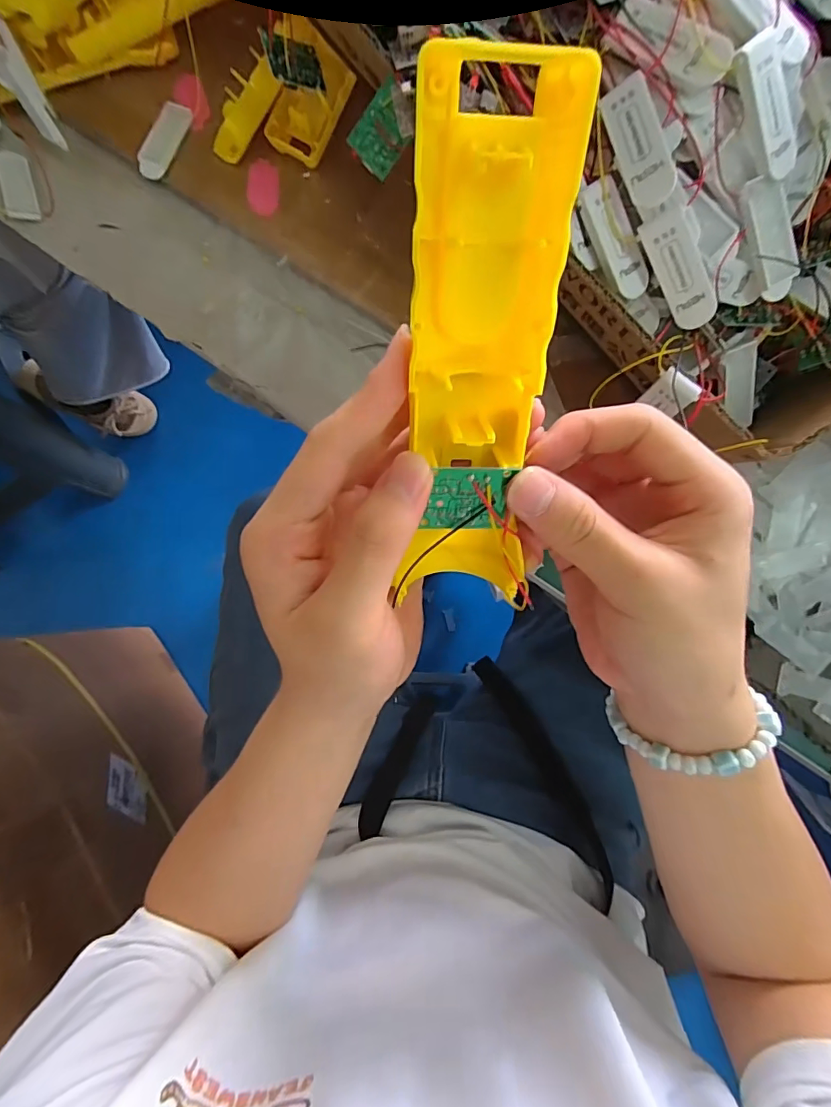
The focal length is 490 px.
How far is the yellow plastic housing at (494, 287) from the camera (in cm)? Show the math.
Edge pixels: (512, 44), (470, 574)
Physical size ≈ 17.3 cm
Size in pixels = √((512 - 470)² + (574 - 44)²) = 532 px
Distance from the camera = focal length · physical size / size in pixels = 490 · 17.3 / 532 = 15.9 cm
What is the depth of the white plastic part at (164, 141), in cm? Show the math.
Edge pixels: (182, 105), (144, 178)
Physical size ≈ 6.1 cm
Size in pixels = √((182 - 144)² + (178 - 105)²) = 82 px
Distance from the camera = focal length · physical size / size in pixels = 490 · 6.1 / 82 = 36.5 cm
